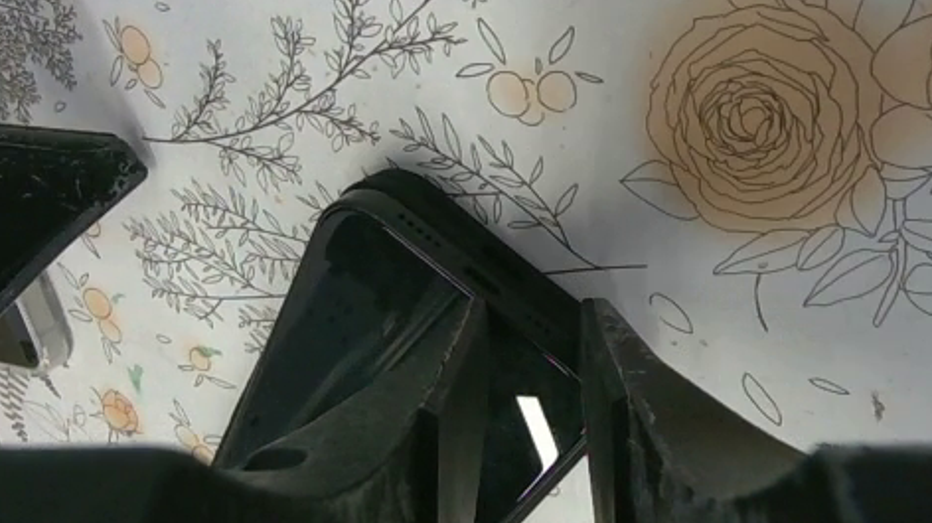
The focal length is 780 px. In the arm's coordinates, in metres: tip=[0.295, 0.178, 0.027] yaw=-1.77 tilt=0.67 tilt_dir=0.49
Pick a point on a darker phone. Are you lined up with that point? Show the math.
Darker phone: pixel (393, 247)
Spot straight below the gripper: (547, 305)
Error right in the image ~ -0.033 m
Error up in the image ~ 0.009 m
Image right, in the arm's axes = (cos(yaw), sin(yaw)) = (cos(-1.77), sin(-1.77)) = (-0.198, -0.980)
Image up, in the arm's axes = (-sin(yaw), cos(yaw)) = (0.980, -0.198)
Move = error right * image right + error up * image up = -0.033 * (-0.198, -0.980) + 0.009 * (0.980, -0.198) = (0.015, 0.031) m
Target = tip + move = (0.295, 0.178) + (0.015, 0.031) = (0.310, 0.209) m
Length of the move = sqrt(0.015**2 + 0.031**2) = 0.034 m
Lined up (within 0.02 m)? 0.034 >= 0.02, so no
